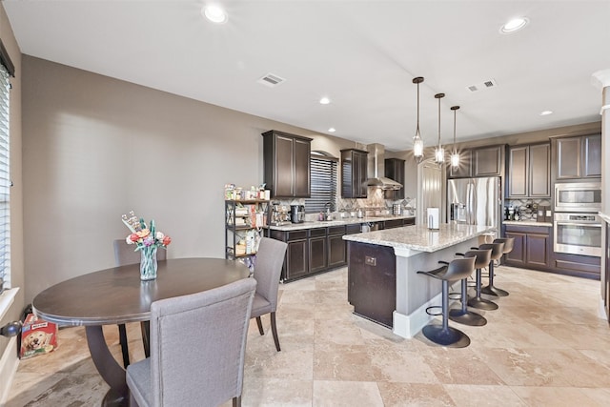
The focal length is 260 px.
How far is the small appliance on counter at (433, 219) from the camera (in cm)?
348.2
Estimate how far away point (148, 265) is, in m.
1.819
